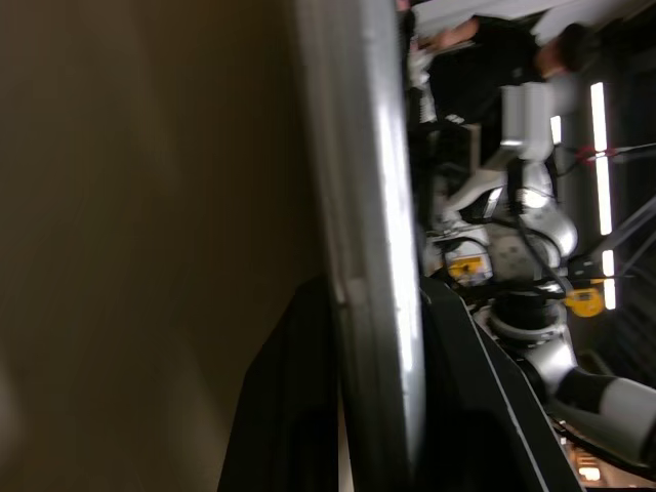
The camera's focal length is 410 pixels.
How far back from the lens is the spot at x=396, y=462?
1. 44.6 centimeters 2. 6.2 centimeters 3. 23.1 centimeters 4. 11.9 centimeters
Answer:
2
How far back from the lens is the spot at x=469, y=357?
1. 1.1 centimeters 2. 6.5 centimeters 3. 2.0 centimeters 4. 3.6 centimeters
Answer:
2
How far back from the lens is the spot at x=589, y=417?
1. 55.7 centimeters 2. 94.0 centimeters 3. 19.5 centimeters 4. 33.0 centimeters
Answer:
4
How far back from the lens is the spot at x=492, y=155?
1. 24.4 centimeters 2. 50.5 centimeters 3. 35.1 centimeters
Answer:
1
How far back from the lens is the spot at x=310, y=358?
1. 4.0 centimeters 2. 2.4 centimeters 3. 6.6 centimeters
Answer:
3
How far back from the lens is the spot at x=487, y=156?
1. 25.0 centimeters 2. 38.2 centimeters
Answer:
1
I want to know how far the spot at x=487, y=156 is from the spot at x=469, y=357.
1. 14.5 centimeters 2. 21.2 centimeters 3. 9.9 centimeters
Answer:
2
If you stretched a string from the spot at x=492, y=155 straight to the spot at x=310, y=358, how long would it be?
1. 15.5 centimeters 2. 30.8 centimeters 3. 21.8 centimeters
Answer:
3
